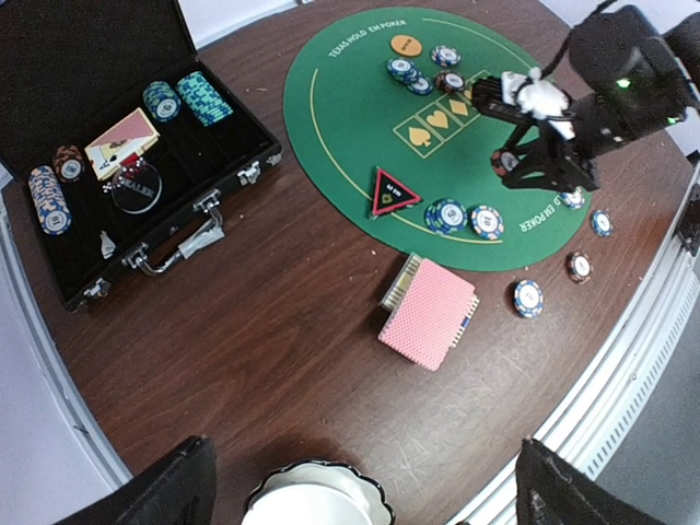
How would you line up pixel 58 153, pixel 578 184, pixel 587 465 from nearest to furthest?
pixel 578 184 < pixel 58 153 < pixel 587 465

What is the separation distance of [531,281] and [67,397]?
568 mm

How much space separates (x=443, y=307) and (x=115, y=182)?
0.388 m

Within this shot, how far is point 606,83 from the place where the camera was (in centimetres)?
18.7

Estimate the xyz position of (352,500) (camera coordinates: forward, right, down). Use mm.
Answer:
(267, -6, 189)

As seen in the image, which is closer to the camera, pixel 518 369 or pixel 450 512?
pixel 450 512

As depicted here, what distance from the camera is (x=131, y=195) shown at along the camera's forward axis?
35.3 centimetres

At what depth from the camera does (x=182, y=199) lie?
0.339 metres

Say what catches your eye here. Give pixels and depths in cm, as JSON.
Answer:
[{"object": "orange disc", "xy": [406, 45], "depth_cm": 49.5}, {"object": "patterned card box", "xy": [399, 282], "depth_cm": 37.8}]

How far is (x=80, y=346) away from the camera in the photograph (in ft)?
1.077

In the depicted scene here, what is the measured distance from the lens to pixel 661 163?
54.2cm

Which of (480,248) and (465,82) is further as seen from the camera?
(465,82)

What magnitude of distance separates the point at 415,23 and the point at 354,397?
57.9 centimetres

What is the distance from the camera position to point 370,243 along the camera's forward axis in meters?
0.406

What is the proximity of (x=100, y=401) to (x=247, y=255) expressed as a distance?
0.238 meters

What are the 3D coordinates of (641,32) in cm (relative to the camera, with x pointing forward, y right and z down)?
(15.5, 18.4, -15.8)

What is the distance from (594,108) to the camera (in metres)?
0.256

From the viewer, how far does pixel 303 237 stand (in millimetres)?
397
